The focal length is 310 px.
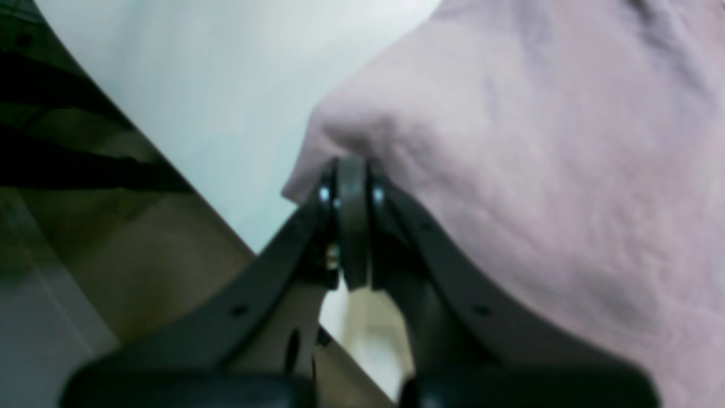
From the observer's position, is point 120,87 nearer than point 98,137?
Yes

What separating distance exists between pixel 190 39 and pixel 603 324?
255 millimetres

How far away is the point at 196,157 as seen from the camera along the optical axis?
18.1cm

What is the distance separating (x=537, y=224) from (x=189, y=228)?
1.12m

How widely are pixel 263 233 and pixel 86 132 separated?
4.638ft

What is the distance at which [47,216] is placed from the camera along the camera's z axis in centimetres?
117.7

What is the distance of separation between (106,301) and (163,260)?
29.9 centimetres

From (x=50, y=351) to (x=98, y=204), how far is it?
1.620 ft

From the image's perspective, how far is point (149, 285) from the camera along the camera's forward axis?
108.2 centimetres

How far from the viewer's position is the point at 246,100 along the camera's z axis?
0.17m

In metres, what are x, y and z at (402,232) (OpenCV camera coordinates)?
(0.011, 0.008, 0.085)

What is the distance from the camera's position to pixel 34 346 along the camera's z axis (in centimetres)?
96.0

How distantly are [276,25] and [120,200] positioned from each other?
1.24 meters

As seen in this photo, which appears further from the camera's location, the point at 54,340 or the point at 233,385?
the point at 54,340

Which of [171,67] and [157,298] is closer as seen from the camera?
[171,67]

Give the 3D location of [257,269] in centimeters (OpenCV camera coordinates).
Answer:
(-2.4, 1.5, 7.0)

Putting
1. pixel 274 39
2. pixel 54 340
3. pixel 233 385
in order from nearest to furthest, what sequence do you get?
pixel 233 385, pixel 274 39, pixel 54 340

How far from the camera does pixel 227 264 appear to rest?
1001 millimetres

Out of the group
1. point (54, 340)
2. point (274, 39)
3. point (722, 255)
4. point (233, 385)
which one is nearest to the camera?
point (233, 385)

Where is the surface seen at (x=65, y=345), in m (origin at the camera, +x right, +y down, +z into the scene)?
(-0.985, 0.465, 1.008)

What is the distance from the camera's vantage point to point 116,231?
43.61 inches

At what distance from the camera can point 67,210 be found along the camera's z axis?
1.15m

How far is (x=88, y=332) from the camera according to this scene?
42.08 inches
